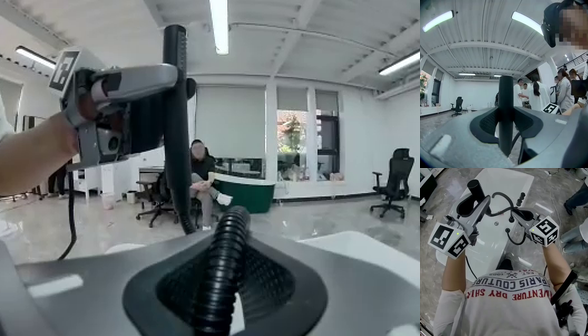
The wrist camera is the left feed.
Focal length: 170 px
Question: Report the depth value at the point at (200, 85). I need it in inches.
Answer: 134.6 in

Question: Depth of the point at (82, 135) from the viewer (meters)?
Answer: 0.180 m

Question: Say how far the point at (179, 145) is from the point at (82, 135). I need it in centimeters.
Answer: 12.2 cm

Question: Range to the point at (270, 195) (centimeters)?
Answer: 277.2 cm

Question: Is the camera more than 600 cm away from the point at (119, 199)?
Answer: no

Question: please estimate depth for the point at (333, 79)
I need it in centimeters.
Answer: 278.0 cm

